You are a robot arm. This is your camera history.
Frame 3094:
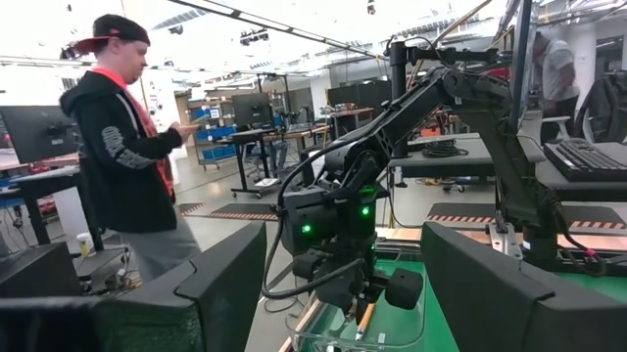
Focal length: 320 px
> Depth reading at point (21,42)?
~4.10 m
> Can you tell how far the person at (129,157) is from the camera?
~1.23 m
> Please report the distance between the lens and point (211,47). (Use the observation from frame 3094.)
~5.48 m
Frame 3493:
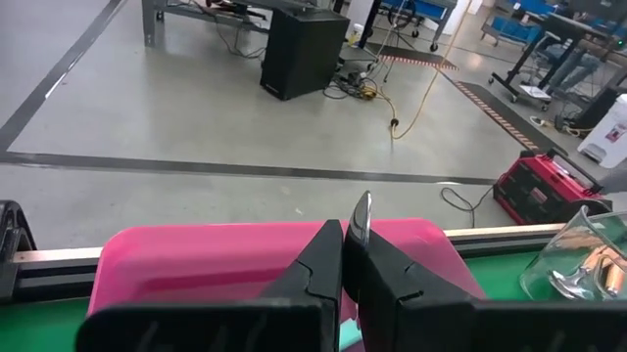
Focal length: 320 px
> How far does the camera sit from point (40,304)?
~0.21 m
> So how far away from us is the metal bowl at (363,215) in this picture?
~0.09 m
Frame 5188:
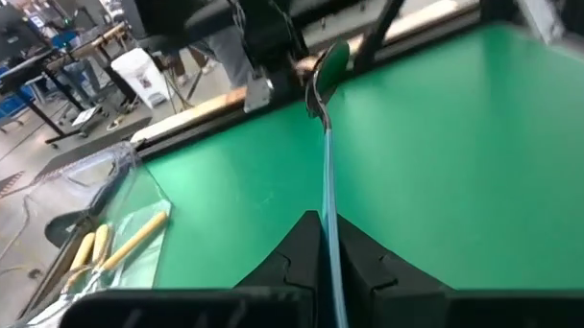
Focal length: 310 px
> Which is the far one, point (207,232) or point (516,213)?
Point (207,232)
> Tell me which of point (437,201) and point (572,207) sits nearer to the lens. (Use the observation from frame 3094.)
Point (572,207)
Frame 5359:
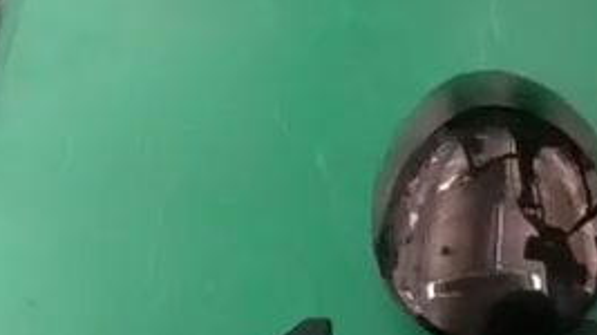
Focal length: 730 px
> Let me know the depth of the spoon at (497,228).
~0.10 m
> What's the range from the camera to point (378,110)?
~0.15 m
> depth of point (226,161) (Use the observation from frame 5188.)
~0.49 m
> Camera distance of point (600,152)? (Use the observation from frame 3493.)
~3.03 m
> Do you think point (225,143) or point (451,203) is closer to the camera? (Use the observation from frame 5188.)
Point (451,203)
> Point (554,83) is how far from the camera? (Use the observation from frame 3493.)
~3.88 m
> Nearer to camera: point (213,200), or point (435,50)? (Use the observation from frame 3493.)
Point (213,200)
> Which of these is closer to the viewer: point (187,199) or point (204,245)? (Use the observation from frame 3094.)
Point (204,245)
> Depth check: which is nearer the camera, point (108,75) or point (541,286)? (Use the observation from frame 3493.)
Point (541,286)
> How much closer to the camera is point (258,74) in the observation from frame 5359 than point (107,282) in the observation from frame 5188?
0.22 m
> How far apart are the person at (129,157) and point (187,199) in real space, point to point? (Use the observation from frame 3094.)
~3.88 m
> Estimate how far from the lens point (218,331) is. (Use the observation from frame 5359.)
~0.13 m
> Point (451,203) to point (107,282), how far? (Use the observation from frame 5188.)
~0.40 m
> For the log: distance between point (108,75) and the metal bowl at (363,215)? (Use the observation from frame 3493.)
~2.30 m
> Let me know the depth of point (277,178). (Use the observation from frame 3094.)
~4.88 m
